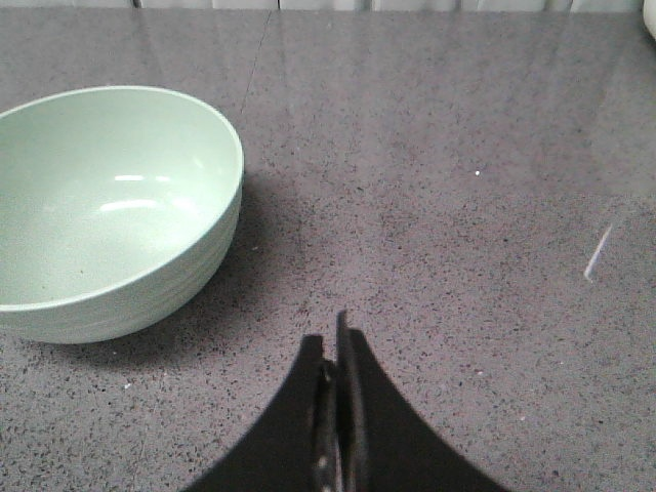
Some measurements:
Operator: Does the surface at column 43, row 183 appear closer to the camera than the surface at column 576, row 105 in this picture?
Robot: yes
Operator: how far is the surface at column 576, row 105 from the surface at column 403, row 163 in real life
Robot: approx. 7.9 inches
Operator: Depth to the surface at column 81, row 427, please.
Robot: approx. 11.6 inches
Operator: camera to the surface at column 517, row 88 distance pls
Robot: approx. 20.7 inches
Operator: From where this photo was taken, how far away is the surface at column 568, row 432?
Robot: approx. 11.3 inches
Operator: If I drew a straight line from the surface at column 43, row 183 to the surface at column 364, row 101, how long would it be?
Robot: approx. 11.8 inches
